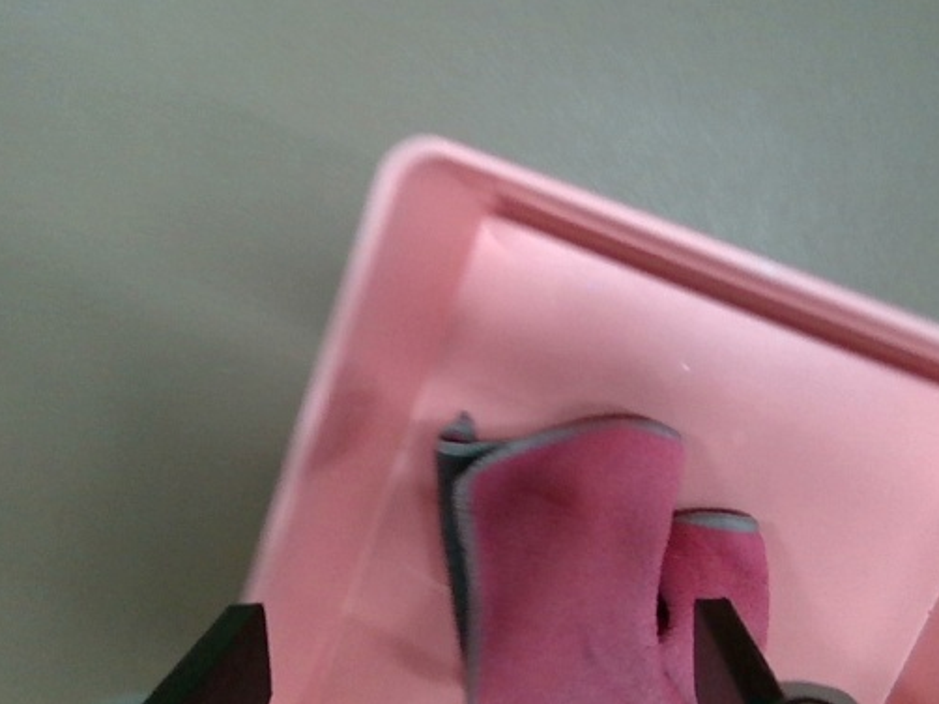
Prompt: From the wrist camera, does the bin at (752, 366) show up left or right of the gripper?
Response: Right, no doubt.

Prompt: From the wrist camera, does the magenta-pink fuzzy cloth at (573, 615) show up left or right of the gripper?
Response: Right, no doubt.

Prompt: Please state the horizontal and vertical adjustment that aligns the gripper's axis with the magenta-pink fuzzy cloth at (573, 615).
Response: Move 27 millimeters right and 54 millimeters down.

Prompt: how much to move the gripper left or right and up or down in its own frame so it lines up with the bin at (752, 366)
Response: Go 98 millimeters right and 38 millimeters up.

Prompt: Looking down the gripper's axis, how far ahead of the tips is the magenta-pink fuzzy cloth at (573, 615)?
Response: 105 millimeters ahead.

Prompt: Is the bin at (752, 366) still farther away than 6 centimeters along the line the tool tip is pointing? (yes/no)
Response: Yes

